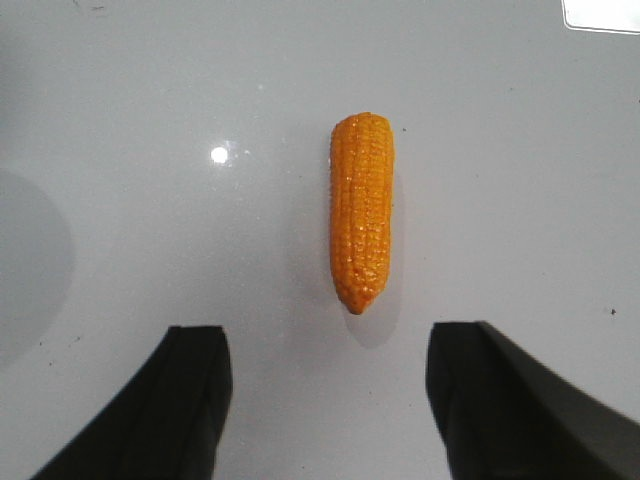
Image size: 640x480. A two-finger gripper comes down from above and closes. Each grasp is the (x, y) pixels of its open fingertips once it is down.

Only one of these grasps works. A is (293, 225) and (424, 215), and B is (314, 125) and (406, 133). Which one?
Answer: A

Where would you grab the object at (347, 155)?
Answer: [[312, 218], [404, 219]]

